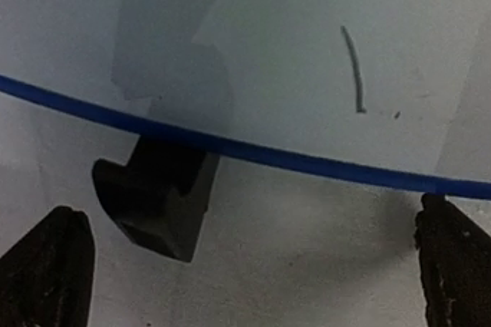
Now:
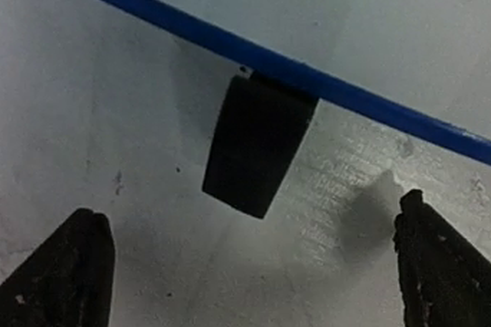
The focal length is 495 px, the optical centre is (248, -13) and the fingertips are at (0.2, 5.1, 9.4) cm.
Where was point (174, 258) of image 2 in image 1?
[142, 297]
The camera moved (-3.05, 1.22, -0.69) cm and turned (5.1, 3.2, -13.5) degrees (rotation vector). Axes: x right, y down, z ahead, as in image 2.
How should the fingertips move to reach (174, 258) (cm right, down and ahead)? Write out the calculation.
In image 1: (142, 297)
Lens distortion: too large to triangulate
Depth by eye ~ 9.8 cm
Right of the camera ~ -1.7 cm
Down from the camera ~ 6.0 cm
From the fingertips = (right, down, depth) - fingertips = (-1.7, 6.0, 9.8) - (0.2, 5.1, 9.4) = (-1.9, 0.9, 0.4) cm
Between the fingers? yes
